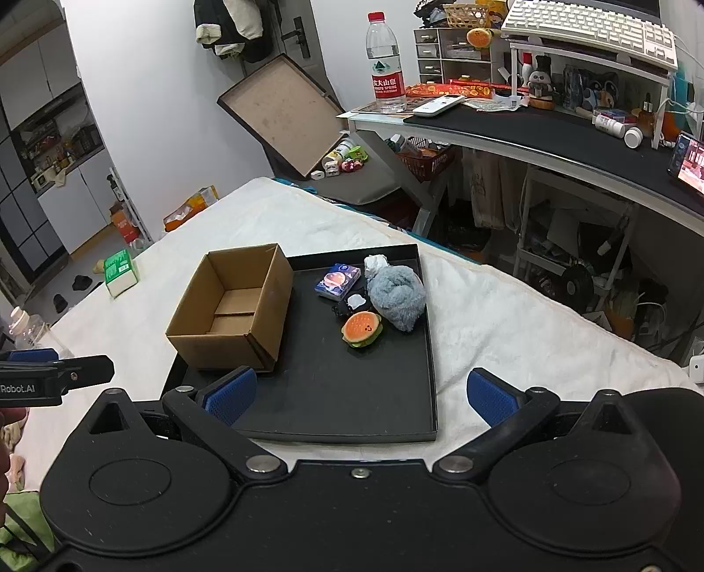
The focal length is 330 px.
Prompt: Depth to point [341, 37], please. (Unit: inches) Answer in JSON.
Response: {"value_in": 38.0}

Prompt: Let me know the depth of point [345, 93]. (Unit: inches) Answer in JSON.
Response: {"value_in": 44.5}

Prompt: What is the direct line distance between point [416, 44] and point [459, 305], in inches? Answer in JSON.
Response: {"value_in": 26.9}

Prompt: Point [345, 93] to point [106, 436], how far, in inches? Answer in JSON.
Response: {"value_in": 53.0}

